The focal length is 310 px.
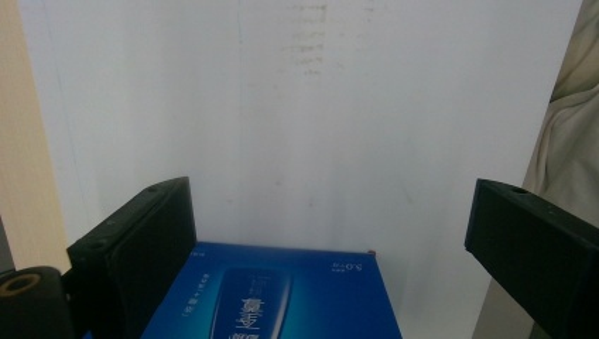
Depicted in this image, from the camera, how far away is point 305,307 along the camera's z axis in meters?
0.285

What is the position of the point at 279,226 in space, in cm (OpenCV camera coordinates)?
(-2.2, 6.8, 35.9)

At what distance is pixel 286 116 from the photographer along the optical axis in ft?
1.044

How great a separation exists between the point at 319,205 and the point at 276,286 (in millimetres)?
99

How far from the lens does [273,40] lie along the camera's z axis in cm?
29.6

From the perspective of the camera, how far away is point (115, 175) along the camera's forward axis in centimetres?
34.5

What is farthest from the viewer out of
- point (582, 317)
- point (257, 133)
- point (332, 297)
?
point (257, 133)

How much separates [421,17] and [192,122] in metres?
0.248

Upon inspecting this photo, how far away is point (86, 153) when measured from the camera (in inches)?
13.30

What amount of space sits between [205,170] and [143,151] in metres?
0.070

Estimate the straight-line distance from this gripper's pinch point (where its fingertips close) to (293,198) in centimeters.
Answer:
23.7

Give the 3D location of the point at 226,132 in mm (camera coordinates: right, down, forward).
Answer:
(-76, -39, 325)

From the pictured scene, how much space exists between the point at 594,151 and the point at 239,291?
44.9 cm

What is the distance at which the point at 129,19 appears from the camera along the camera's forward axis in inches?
11.55

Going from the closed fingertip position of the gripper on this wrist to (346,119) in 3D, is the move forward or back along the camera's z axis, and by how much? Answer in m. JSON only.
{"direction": "forward", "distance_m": 0.205}

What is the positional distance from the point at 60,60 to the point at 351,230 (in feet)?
1.174

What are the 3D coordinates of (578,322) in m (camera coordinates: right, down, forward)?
(0.060, 0.033, 0.065)

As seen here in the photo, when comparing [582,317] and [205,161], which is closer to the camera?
[582,317]

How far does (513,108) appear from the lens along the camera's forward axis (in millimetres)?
307

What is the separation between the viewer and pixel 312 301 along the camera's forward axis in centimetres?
29.1

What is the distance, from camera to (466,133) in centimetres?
31.7

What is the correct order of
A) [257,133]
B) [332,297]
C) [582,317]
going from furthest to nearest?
[257,133] → [332,297] → [582,317]

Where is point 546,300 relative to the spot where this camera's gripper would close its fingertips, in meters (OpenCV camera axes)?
(0.047, 0.024, -0.042)

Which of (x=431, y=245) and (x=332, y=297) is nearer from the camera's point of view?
(x=332, y=297)

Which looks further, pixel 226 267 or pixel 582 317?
pixel 226 267

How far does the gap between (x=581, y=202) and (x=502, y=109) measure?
211 mm

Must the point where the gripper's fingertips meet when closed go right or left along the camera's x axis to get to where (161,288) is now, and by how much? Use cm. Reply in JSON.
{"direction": "left", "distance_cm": 4.4}
